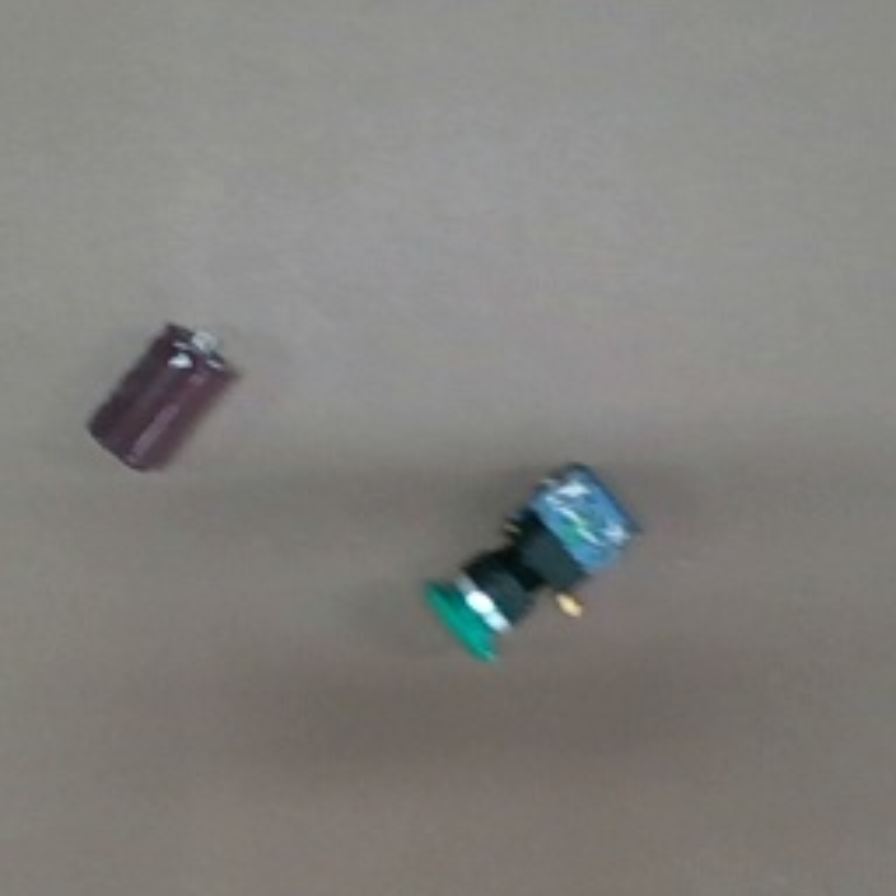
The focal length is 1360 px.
(1) Which direction, right or left in the image, do you nudge the green-capped push button at (x=530, y=565) to move it nearer the small maroon cylinder at (x=162, y=393)?
Solution: left
(2) To approach the green-capped push button at (x=530, y=565) from the side away from the small maroon cylinder at (x=162, y=393), do I come in from the left or right, in the camera view?
Solution: right
